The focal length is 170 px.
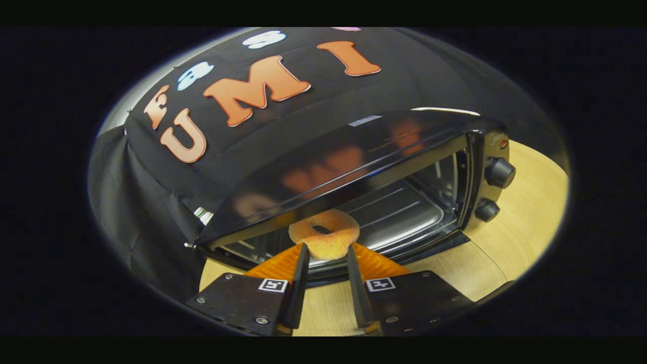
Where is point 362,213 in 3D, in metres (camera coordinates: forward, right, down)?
(0.241, 0.052, 0.043)

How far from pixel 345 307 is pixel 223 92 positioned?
2.985ft

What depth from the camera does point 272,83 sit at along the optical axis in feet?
1.696

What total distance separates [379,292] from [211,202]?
113.6cm

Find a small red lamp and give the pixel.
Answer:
[503,143]

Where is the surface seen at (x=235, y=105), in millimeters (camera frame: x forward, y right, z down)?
(557, -403, -419)

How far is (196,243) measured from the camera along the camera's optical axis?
146mm

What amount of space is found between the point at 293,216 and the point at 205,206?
1.133 metres

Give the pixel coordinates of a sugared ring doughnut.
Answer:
(337, 237)

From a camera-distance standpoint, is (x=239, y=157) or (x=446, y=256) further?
(x=239, y=157)

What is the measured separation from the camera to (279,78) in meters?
0.507

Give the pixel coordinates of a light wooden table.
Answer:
(520, 227)

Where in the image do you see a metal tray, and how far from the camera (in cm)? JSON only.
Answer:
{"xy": [404, 212], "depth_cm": 20.2}

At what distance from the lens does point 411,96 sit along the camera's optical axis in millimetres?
572

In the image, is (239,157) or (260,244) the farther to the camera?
(239,157)

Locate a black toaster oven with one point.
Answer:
(354,157)

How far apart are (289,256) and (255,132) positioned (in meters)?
0.702

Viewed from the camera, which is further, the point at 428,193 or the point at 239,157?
the point at 239,157

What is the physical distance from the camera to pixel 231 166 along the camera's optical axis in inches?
29.38

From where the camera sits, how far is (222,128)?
614 mm

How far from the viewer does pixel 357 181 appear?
0.338 feet

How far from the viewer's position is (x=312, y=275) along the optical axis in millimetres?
207
